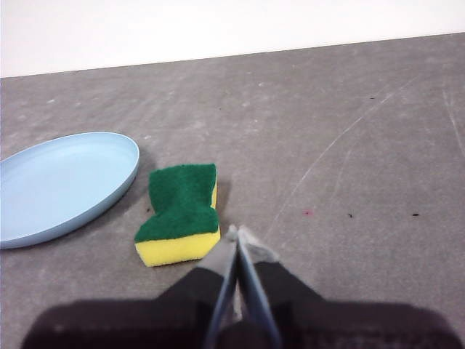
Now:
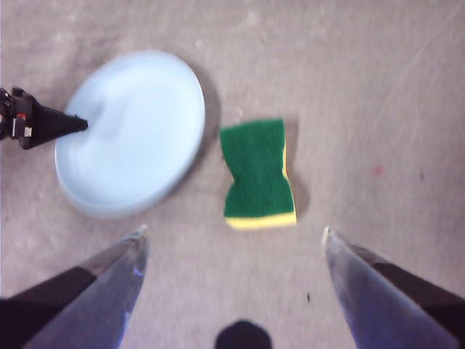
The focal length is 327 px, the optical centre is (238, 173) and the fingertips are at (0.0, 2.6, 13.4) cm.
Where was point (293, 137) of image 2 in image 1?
[225, 192]
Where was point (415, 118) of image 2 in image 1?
[338, 176]
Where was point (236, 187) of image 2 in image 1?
[156, 216]
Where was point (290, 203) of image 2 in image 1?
[215, 222]
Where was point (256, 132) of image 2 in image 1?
[187, 171]
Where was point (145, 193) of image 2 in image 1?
[45, 228]
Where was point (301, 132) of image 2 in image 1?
[233, 188]
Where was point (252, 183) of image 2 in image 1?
[175, 207]
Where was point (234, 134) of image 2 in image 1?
[164, 172]
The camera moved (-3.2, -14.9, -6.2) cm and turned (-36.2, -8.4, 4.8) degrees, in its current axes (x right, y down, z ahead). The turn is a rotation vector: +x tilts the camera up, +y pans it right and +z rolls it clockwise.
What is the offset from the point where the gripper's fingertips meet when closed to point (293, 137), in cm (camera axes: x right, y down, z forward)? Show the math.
Match in image 1: (225, 192)
Lens distortion: small
Corrected for the turn = (225, 192) rotated by (36.2, 8.4, -4.8) degrees = (269, -40)
Shift in y = -40 − 137 = -177 px
Pixels from centre = -40 − 173 = -213 px
Depth = (focal length × move down − pixels from centre × move ahead) / shift = (327 × (-14.9) − (-213) × (-6.2)) / (-177) = (-4872.3 − 1320.6) / (-177) = -6192.9 / (-177) = 35.0 cm
Right of the camera = (x − centre x) × depth / focal length = (293 − 238) × 35.0 / 327 = 5.9 cm
Down from the camera = (y − centre y) × depth / focal length = (137 − 173) × 35.0 / 327 = -3.9 cm
Offset = (right, down, depth) − fingertips = (5.9, -3.9, 35.0) − (0.0, 2.6, 13.4) = (5.9, -6.5, 21.6) cm
Is that point where the fingertips would close? no
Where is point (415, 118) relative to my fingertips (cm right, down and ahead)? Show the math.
Match in image 1: (338, 176)
Lens distortion: small
Corrected for the turn = (338, 176) rotated by (36.2, 8.4, -4.8) degrees = (418, -86)
Shift in y = -86 − 118 = -204 px
Pixels from centre = -86 − 173 = -259 px
Depth = (focal length × move down − pixels from centre × move ahead) / shift = (327 × (-14.9) − (-259) × (-6.2)) / (-204) = (-4872.3 − 1605.8) / (-204) = -6478.1 / (-204) = 31.8 cm
Right of the camera = (x − centre x) × depth / focal length = (415 − 238) × 31.8 / 327 = 17.2 cm
Down from the camera = (y − centre y) × depth / focal length = (118 − 173) × 31.8 / 327 = -5.3 cm
Offset = (right, down, depth) − fingertips = (17.2, -5.3, 31.8) − (0.0, 2.6, 13.4) = (17.2, -7.9, 18.4) cm
Is that point where the fingertips would close? no
